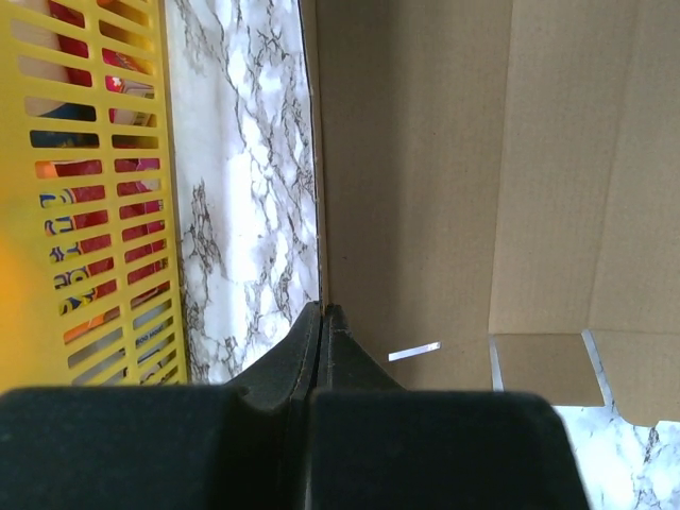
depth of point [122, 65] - 25.0 centimetres
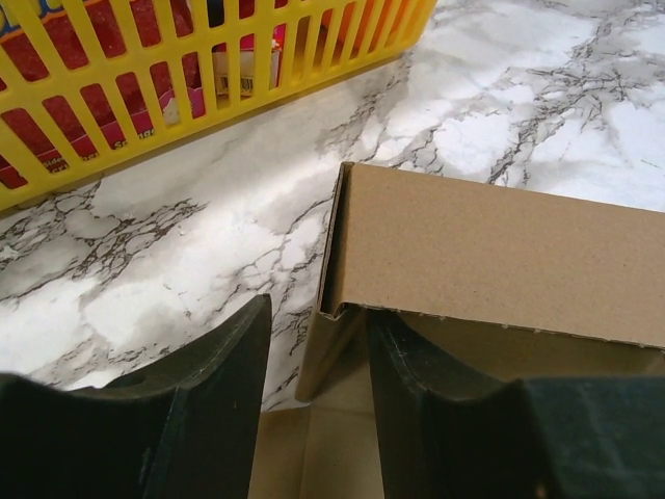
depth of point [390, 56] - 27.6 centimetres
